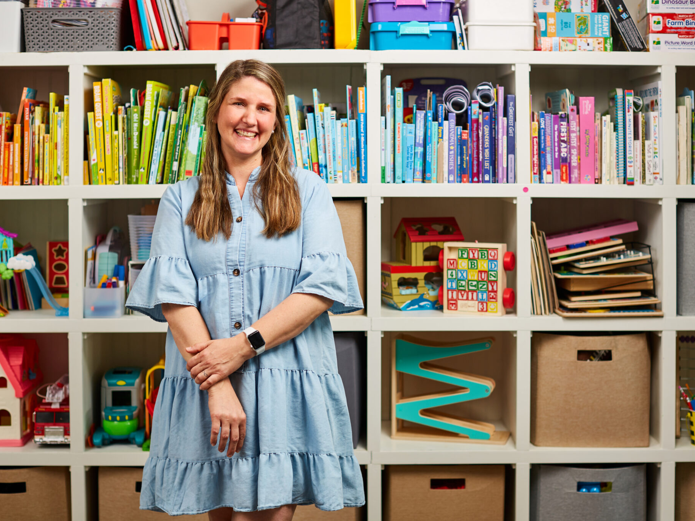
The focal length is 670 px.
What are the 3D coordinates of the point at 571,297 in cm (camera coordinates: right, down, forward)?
(73, 12, 217)

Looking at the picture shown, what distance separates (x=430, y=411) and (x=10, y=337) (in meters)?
1.48

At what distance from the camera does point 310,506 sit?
213 cm

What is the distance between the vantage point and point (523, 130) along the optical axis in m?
2.10

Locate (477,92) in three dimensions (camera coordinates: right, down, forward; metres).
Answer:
(0.42, -0.54, 2.14)

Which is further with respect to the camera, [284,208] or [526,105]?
[526,105]

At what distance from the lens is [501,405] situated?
96.7 inches

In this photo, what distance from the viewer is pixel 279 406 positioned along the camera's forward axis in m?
1.38

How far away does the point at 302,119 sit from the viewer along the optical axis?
2.17 metres

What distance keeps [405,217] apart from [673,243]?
87 cm

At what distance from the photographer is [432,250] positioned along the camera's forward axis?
88.6 inches

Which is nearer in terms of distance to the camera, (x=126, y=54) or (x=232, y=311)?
(x=232, y=311)

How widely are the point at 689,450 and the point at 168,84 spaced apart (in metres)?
2.16

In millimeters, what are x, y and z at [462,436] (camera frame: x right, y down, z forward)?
(388, 594, 2251)

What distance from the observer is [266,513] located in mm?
1397

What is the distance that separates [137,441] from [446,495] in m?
1.02

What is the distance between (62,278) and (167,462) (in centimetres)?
123

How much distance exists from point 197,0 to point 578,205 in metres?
1.56

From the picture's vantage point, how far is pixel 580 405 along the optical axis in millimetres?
2134

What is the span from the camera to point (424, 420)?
2.23 metres

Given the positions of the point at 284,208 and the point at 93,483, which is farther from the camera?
the point at 93,483
